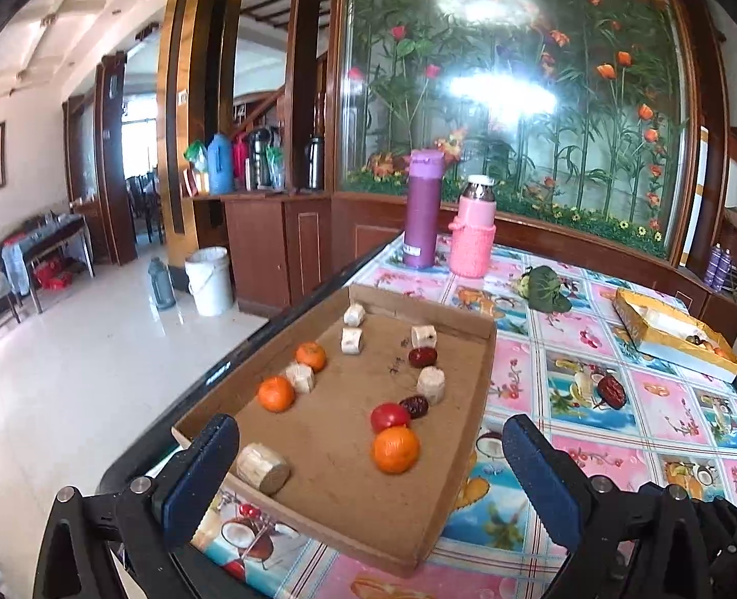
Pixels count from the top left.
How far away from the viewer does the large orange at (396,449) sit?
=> 0.203 m
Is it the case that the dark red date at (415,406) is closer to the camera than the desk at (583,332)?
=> yes
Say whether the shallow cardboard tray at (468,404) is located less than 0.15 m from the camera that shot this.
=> no
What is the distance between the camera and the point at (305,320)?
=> 0.354 m
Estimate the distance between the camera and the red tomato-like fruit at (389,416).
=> 0.235 m
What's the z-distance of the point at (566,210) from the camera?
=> 1.216 m
